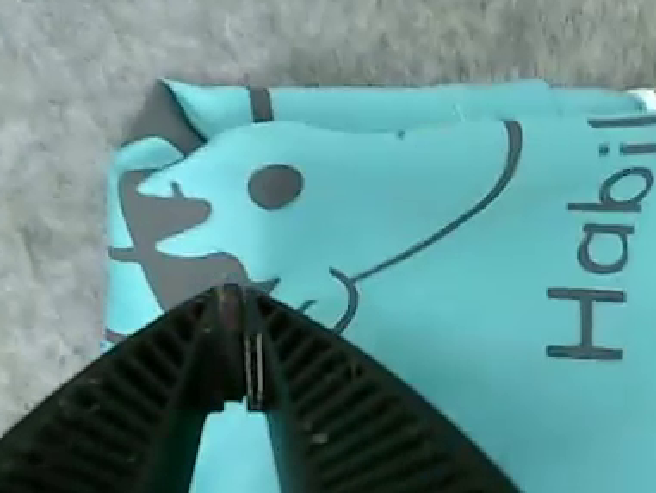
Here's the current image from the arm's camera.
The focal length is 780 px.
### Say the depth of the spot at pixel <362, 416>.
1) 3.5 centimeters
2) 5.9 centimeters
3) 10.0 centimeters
3

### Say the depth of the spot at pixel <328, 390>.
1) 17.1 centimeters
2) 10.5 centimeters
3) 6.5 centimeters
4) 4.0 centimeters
2

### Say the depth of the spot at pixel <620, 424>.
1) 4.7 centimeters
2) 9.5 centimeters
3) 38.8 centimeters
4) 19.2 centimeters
4

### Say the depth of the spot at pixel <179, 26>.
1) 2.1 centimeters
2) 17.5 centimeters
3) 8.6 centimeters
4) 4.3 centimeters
2

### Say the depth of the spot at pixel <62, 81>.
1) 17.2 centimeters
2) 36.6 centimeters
1

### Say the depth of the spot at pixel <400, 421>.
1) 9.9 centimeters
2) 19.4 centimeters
1

